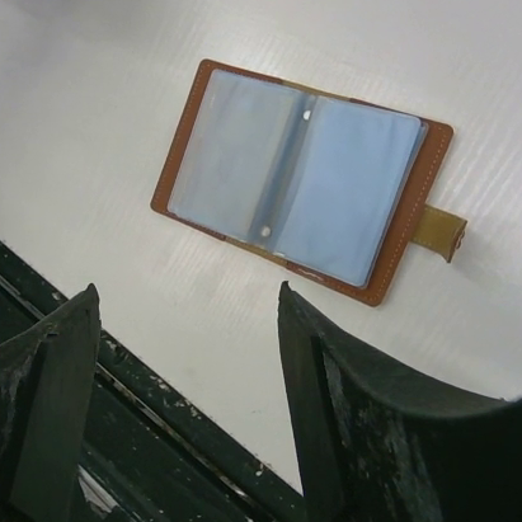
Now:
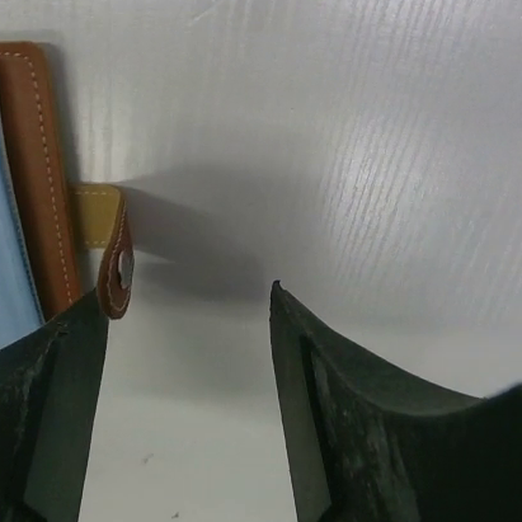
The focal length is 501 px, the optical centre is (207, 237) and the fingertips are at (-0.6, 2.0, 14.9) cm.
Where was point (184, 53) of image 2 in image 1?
out of view
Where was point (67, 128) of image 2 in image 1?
[439, 177]
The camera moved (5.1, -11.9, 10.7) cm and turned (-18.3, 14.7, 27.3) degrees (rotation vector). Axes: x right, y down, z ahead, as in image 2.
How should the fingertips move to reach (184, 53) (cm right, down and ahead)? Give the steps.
In image 1: out of view, so can't triangulate
Depth: about 13.4 cm
Right of the camera = (x - centre x) * depth / focal length = (184 - 207) * 13.4 / 501 = -0.6 cm
Down from the camera = (y - centre y) * depth / focal length = (53 - 237) * 13.4 / 501 = -4.9 cm
From the fingertips = (right, down, depth) - fingertips = (-0.6, -4.9, 13.4) - (-0.6, 2.0, 14.9) = (0.0, -6.9, -1.5) cm
Between the fingers? no
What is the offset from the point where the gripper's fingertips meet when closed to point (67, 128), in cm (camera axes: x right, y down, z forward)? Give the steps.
In image 1: (439, 177)
Lens distortion: small
Corrected for the turn = (439, 177) rotated by (18.3, -14.7, -27.3) degrees = (226, -60)
Parallax in y = -60 - 128 = -188 px
Pixels from centre = -60 - 237 = -297 px
Depth = (focal length * move down - pixels from centre * move ahead) / parallax = (501 * (-11.9) - (-297) * 10.7) / (-188) = (-5961.9 - (-3177.9)) / (-188) = -2784 / (-188) = 14.8 cm
Right of the camera = (x - centre x) * depth / focal length = (67 - 207) * 14.8 / 501 = -4.1 cm
Down from the camera = (y - centre y) * depth / focal length = (128 - 237) * 14.8 / 501 = -3.2 cm
From the fingertips = (right, down, depth) - fingertips = (-4.1, -3.2, 14.8) - (-0.6, 2.0, 14.9) = (-3.5, -5.2, -0.1) cm
Between the fingers? no
